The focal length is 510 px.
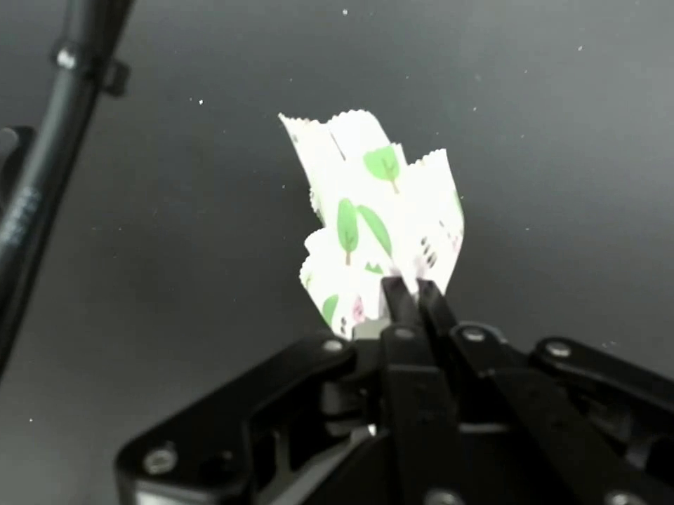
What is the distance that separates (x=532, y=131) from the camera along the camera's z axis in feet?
1.099

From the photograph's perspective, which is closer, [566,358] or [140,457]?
[140,457]

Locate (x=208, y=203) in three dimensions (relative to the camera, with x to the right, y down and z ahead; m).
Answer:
(-0.089, -0.034, 0.351)

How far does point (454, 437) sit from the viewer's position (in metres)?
0.085

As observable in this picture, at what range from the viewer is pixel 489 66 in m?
0.325

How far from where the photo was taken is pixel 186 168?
345 millimetres

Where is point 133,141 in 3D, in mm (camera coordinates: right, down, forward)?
(-136, -75, 340)

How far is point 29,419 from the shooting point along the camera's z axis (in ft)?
1.326

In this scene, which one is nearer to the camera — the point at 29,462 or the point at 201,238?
the point at 201,238

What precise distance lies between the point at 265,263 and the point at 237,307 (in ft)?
0.132

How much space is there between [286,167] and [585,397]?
0.259 m

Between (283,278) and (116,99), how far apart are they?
16.2 centimetres

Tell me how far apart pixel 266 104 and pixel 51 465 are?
13.48 inches

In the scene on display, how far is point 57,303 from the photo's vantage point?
0.375 m

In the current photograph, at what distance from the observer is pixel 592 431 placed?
8.9 centimetres

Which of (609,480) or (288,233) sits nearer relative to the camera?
(609,480)

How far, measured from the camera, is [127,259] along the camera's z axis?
364 millimetres

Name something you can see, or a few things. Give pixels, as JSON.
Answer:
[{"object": "cloth", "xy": [358, 190]}]
